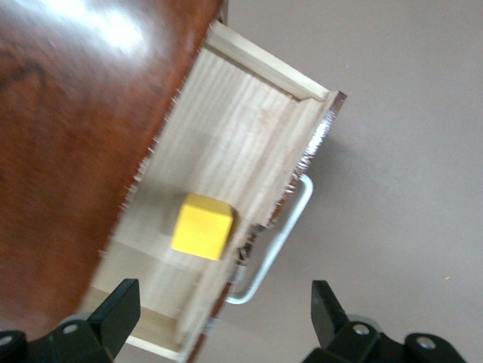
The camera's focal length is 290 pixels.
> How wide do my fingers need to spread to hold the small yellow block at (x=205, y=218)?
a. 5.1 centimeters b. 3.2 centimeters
a
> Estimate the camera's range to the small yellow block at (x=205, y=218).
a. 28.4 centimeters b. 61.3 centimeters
a
